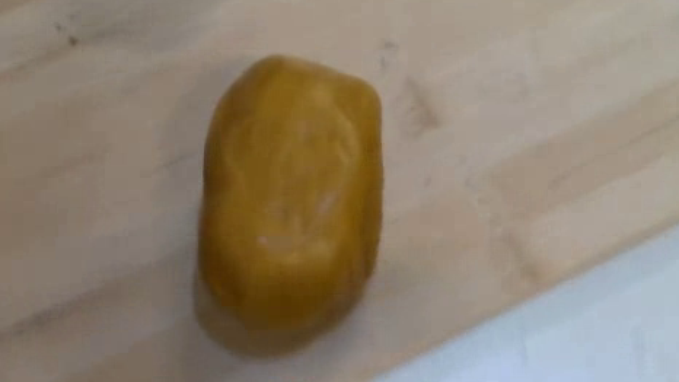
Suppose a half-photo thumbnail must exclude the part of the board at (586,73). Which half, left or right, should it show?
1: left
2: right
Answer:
1
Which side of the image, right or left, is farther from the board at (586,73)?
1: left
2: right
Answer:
1
